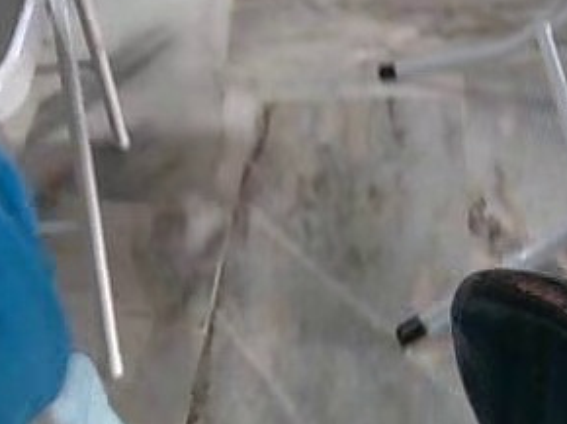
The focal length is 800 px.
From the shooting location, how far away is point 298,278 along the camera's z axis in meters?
1.04

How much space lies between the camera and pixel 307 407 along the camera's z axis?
912mm

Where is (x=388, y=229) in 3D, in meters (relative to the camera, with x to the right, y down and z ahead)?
(0.135, 0.024, 1.090)

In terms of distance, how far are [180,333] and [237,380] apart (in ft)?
0.32

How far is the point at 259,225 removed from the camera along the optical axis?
1.10 metres

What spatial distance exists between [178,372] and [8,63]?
0.44 metres

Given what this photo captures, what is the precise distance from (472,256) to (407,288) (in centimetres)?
9.8

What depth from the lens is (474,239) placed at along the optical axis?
1.07 metres

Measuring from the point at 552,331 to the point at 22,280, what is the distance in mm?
201

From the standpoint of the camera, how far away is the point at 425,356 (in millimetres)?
955

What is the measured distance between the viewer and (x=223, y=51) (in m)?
1.38

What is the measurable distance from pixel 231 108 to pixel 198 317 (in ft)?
1.33

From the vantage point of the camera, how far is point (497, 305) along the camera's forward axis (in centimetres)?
9.6

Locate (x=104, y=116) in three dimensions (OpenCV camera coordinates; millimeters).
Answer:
(-291, -156, 1264)

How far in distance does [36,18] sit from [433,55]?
2.413ft

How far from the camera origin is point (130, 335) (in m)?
0.98

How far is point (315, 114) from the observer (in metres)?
1.26

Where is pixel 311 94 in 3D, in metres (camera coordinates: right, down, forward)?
(0.041, -0.186, 1.291)
